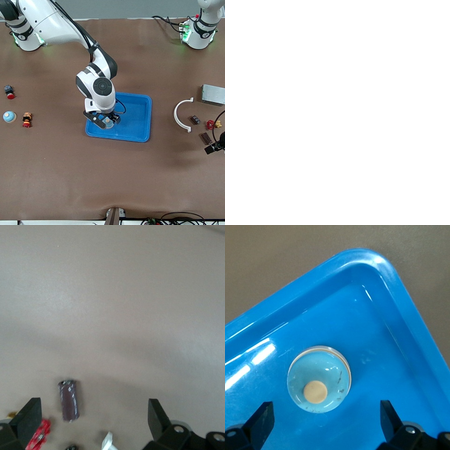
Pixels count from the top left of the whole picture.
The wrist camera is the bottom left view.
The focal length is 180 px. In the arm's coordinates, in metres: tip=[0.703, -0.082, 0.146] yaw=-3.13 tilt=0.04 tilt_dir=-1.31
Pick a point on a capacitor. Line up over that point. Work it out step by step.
Capacitor: at (68, 400)
Where the gripper would land: (101, 371)
Error right in the image ≈ -0.051 m
Error up in the image ≈ -0.042 m
Image right, in the arm's axes = (cos(yaw), sin(yaw)) = (cos(-3.13), sin(-3.13)) = (-1.000, -0.012)
Image up, in the arm's axes = (-sin(yaw), cos(yaw)) = (0.012, -1.000)
Move = error right * image right + error up * image up = -0.051 * (-1.000, -0.012) + (-0.042) * (0.012, -1.000) = (0.050, 0.043) m
Goal = tip + move = (0.703, -0.082) + (0.050, 0.043) = (0.753, -0.039) m
Distance to move = sqrt(0.050^2 + 0.043^2) = 0.066 m
Lined up to begin with (within 0.02 m)? 0.066 >= 0.02, so no
